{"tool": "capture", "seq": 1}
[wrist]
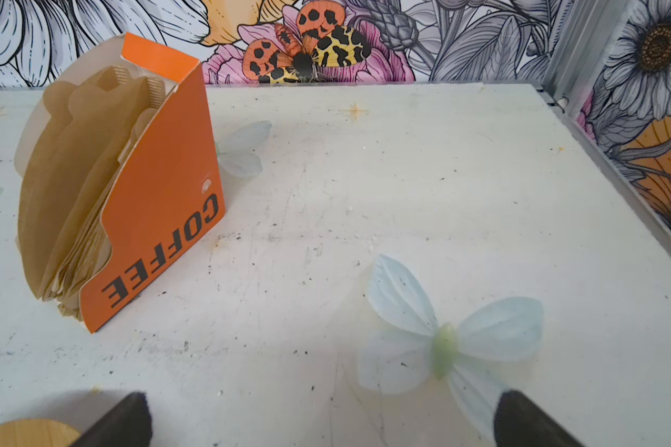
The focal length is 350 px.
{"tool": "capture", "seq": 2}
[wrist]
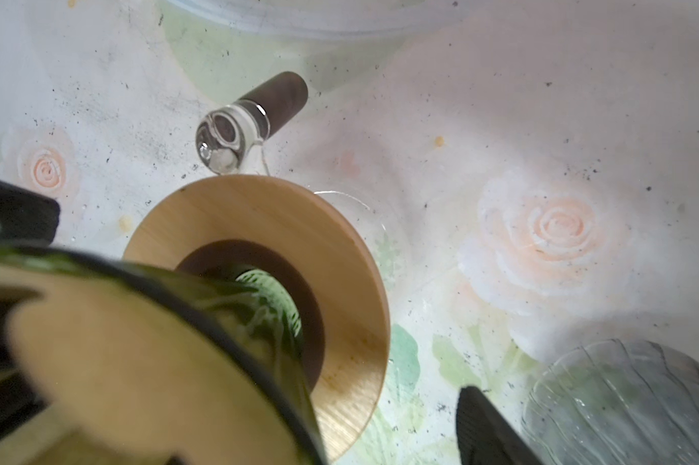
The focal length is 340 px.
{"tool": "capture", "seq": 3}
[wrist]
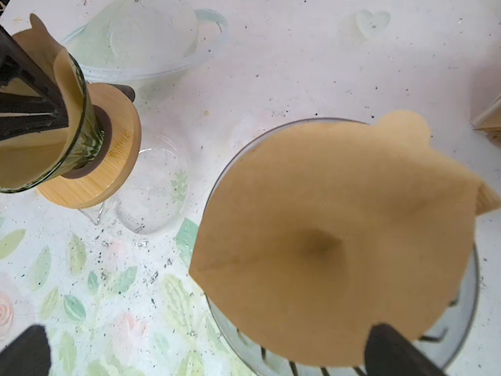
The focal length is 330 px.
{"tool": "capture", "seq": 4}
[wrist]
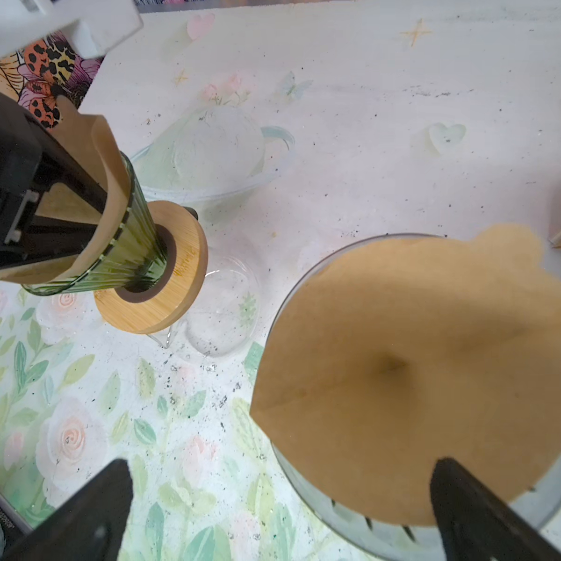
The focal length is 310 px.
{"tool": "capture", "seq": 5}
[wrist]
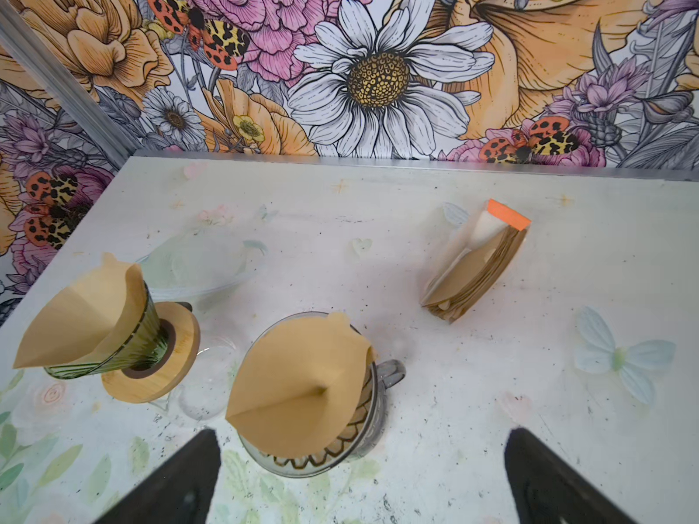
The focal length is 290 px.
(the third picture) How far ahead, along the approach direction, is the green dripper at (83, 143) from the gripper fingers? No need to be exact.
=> 139mm
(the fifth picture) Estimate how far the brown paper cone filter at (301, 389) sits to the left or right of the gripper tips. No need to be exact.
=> left 52mm
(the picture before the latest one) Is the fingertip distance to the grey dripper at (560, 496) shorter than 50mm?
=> nope
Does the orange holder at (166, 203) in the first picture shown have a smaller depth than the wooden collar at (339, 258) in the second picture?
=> nope
